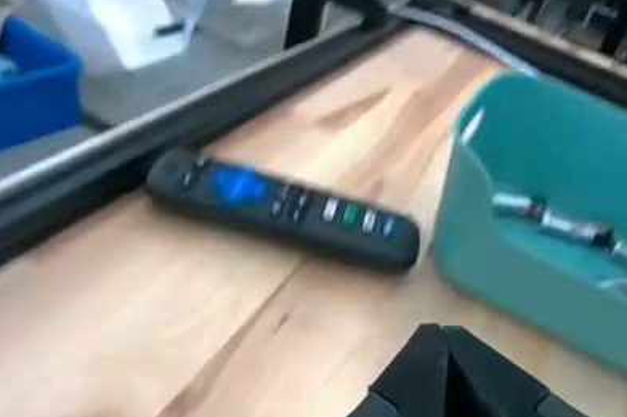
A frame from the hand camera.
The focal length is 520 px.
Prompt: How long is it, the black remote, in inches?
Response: 5.4 inches

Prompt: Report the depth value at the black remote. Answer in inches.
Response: 10.1 inches

